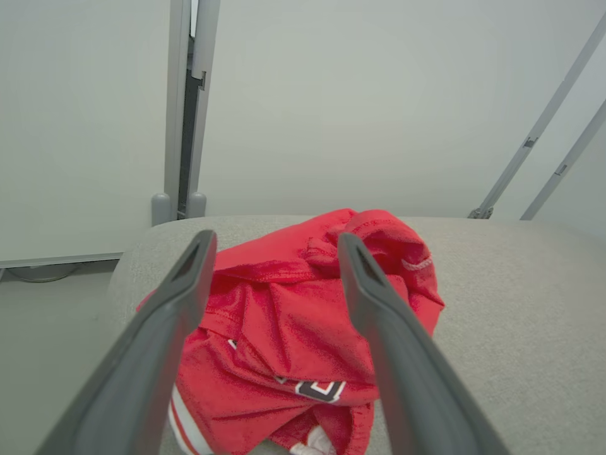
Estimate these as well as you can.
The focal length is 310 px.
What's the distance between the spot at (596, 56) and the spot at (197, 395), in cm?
About 127.2 cm
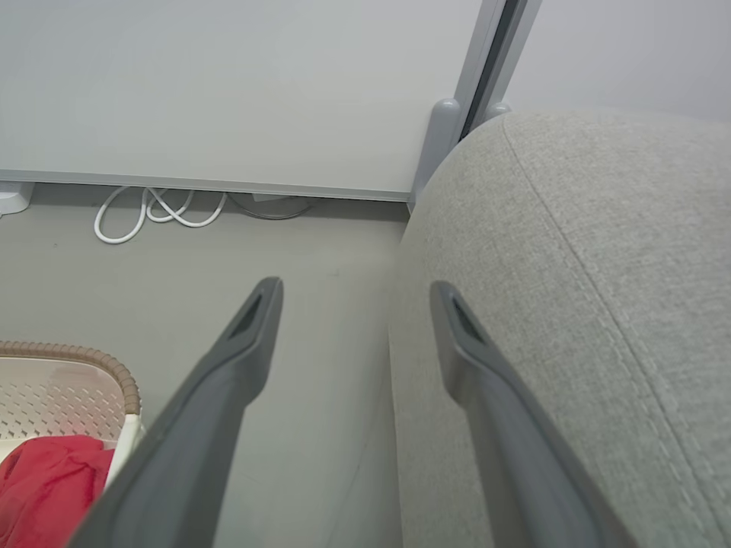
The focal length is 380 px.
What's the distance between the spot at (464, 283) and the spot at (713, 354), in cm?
About 11.4 cm
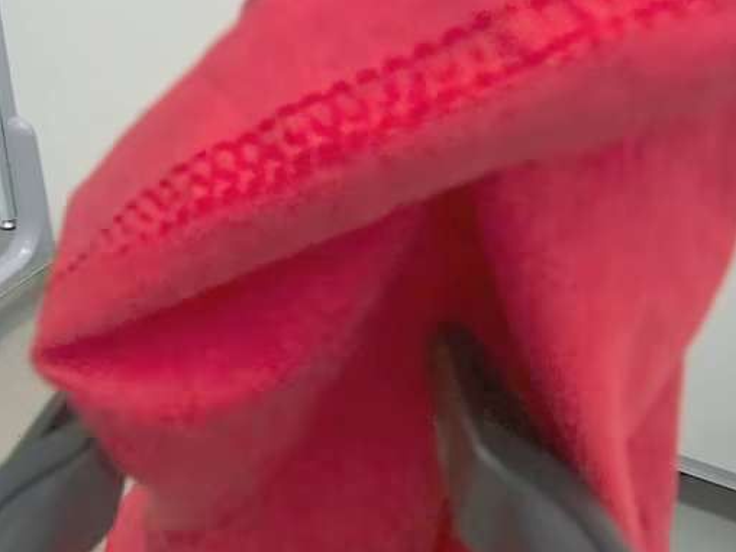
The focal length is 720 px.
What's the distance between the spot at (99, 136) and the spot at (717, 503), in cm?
About 77.3 cm
